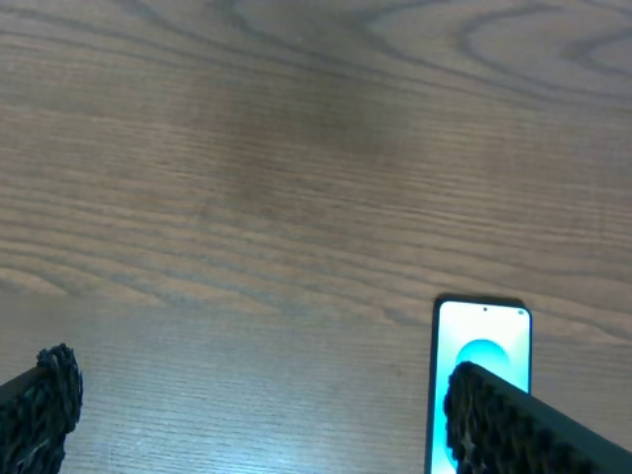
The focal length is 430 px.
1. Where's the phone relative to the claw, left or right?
right
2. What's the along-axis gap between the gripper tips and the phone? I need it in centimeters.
roughly 18.9 cm
